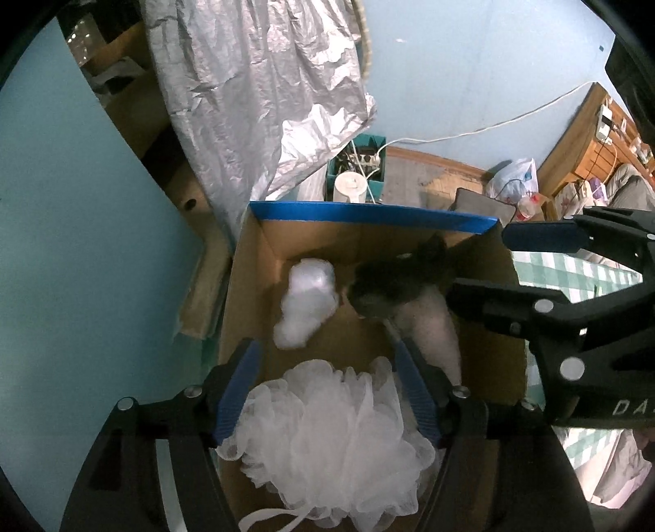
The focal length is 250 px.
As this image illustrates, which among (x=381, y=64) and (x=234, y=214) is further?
(x=381, y=64)

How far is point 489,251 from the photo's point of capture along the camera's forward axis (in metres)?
0.197

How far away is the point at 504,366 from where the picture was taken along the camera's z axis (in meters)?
0.163

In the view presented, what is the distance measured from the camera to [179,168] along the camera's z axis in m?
0.318

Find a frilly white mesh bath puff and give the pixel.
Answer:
(332, 434)

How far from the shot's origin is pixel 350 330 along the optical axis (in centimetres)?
25.9

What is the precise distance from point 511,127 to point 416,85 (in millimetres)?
538

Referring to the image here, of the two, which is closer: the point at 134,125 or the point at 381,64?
the point at 134,125

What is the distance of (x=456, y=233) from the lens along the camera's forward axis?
0.206m

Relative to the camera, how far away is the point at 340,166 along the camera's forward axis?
1109mm

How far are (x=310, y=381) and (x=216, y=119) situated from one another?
231 mm

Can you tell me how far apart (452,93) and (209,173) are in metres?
1.166

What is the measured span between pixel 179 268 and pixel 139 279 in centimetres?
5.8

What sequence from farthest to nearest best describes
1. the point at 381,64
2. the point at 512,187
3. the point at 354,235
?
the point at 512,187, the point at 381,64, the point at 354,235

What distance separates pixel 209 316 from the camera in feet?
0.771

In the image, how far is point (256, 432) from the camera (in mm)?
131

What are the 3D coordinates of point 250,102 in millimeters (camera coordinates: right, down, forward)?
(-79, -182, 211)

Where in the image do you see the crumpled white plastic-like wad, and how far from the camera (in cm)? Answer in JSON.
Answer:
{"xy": [309, 301], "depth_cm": 22.8}

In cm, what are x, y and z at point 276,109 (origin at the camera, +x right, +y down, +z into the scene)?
(-6.3, -21.0, 26.4)
